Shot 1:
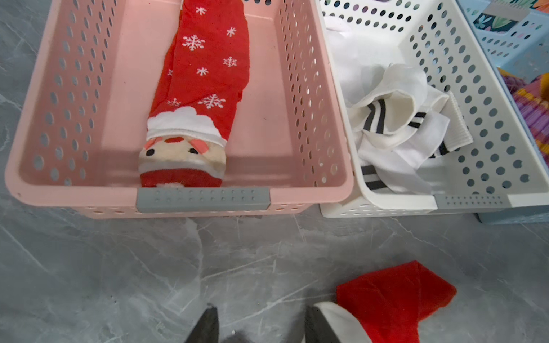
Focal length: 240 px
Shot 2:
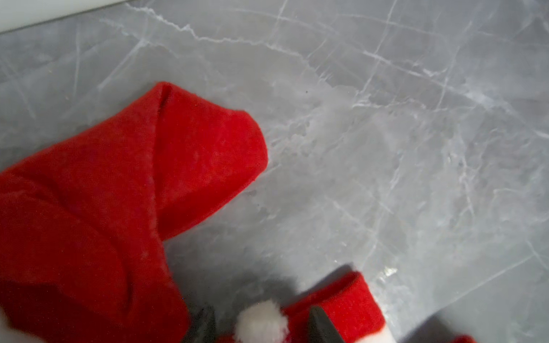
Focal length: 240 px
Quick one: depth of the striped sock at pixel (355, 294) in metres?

Approximately 0.098 m

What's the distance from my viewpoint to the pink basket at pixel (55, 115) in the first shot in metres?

Approximately 0.160 m

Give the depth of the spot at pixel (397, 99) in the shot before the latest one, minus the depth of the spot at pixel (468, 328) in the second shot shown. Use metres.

0.140 m

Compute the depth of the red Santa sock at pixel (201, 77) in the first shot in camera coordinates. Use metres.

Approximately 0.255 m

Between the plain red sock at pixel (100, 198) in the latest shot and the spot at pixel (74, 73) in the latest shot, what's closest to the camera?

The plain red sock at pixel (100, 198) in the latest shot

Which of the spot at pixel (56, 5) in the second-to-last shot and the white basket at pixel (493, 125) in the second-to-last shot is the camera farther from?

The white basket at pixel (493, 125) in the second-to-last shot

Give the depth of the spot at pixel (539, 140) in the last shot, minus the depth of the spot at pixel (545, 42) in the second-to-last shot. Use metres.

-0.267 m

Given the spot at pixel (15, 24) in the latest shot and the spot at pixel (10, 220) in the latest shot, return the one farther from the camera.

The spot at pixel (15, 24) in the latest shot

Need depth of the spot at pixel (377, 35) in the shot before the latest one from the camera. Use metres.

Approximately 0.392 m

